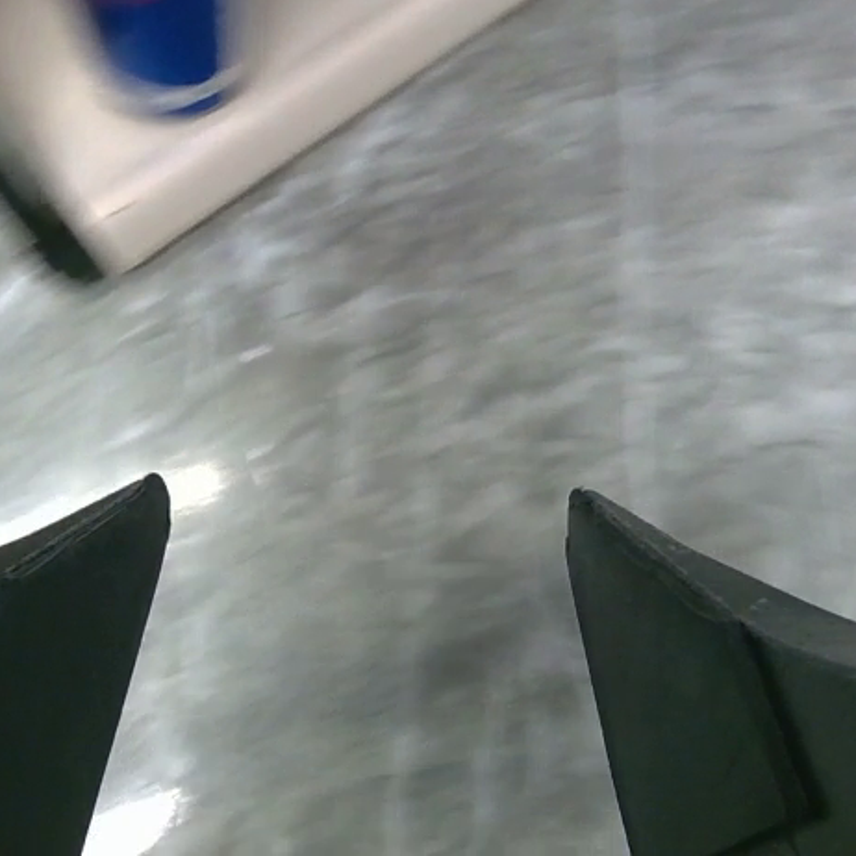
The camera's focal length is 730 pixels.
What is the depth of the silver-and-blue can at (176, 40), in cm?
20.9
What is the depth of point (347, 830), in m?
0.228
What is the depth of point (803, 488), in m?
0.267
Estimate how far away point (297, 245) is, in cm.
26.3
